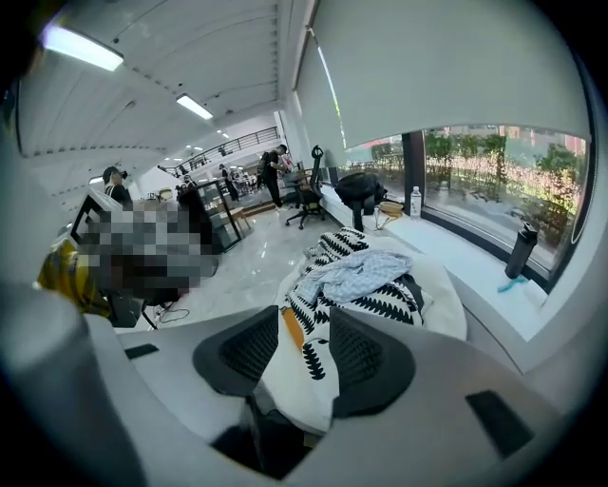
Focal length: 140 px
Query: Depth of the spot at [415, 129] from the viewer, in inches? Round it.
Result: 21 inches
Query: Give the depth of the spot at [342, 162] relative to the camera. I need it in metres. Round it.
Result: 1.54 metres
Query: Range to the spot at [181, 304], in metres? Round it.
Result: 1.15 metres
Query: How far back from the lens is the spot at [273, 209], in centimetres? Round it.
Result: 354 centimetres
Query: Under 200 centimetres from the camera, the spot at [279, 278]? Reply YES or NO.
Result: YES
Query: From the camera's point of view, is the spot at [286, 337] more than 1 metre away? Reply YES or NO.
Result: NO
